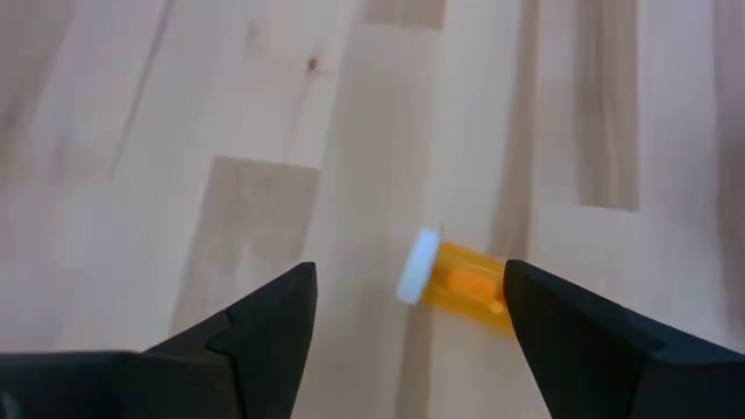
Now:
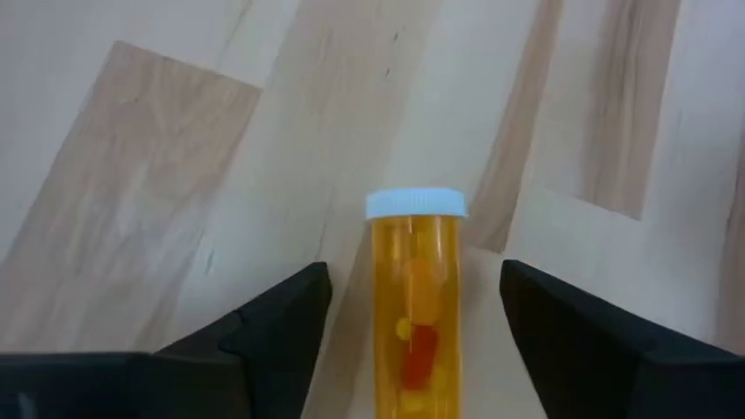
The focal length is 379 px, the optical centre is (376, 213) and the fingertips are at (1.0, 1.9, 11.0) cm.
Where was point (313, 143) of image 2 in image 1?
[358, 202]
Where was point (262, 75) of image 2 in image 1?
[318, 158]
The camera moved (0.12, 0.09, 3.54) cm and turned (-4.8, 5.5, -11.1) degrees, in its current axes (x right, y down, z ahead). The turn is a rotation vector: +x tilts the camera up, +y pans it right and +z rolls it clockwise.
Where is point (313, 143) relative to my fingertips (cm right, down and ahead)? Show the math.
In image 1: (358, 202)
Lens distortion: small
Corrected for the turn = (358, 202) rotated by (4.8, -5.5, 11.1) degrees = (327, 163)
Shift in y = 163 − 143 = 20 px
Pixels from centre = 163 − 213 = -50 px
Depth = (focal length × move down − pixels from centre × move ahead) / shift = (379 × 0.09 − (-50) × 3.54) / 20 = (34.11 − (-177)) / 20 = 211.11 / 20 = 10.6 cm
Right of the camera = (x − centre x) × depth / focal length = (313 − 376) × 10.6 / 379 = -1.8 cm
Down from the camera = (y − centre y) × depth / focal length = (143 − 213) × 10.6 / 379 = -2.0 cm
Offset = (right, down, depth) − fingertips = (-1.8, -2.0, 10.6) − (1.0, 1.9, 11.0) = (-2.8, -3.9, -0.4) cm
If I closed now, would that point be between the fingertips? no
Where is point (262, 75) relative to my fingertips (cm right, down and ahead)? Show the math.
In image 1: (318, 158)
Lens distortion: small
Corrected for the turn = (318, 158) rotated by (4.8, -5.5, 11.1) degrees = (294, 110)
Shift in y = 110 − 75 = 35 px
Pixels from centre = 110 − 213 = -103 px
Depth = (focal length × move down − pixels from centre × move ahead) / shift = (379 × 0.09 − (-103) × 3.54) / 35 = (34.11 − (-364.62)) / 35 = 398.73 / 35 = 11.4 cm
Right of the camera = (x − centre x) × depth / focal length = (262 − 376) × 11.4 / 379 = -3.4 cm
Down from the camera = (y − centre y) × depth / focal length = (75 − 213) × 11.4 / 379 = -4.2 cm
Offset = (right, down, depth) − fingertips = (-3.4, -4.2, 11.4) − (1.0, 1.9, 11.0) = (-4.4, -6.1, 0.4) cm
If I closed now, would that point be between the fingertips? no
